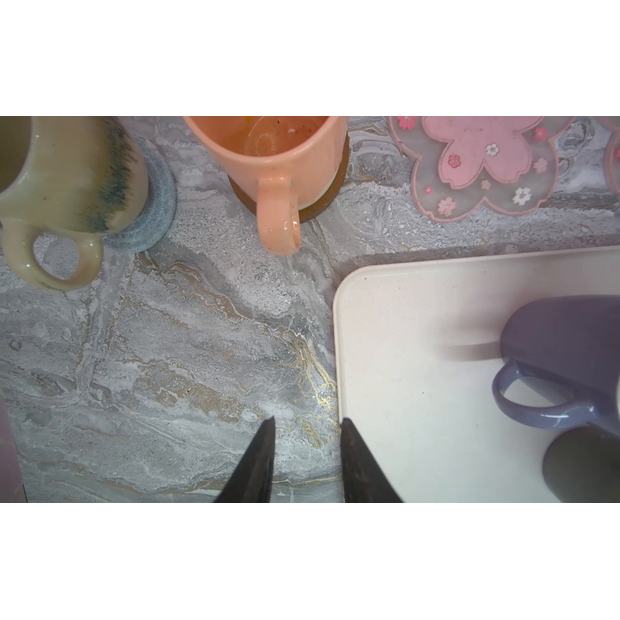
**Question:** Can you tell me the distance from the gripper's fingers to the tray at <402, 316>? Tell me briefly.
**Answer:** The tray at <402, 316> sits 14.8 centimeters from the gripper's fingertips.

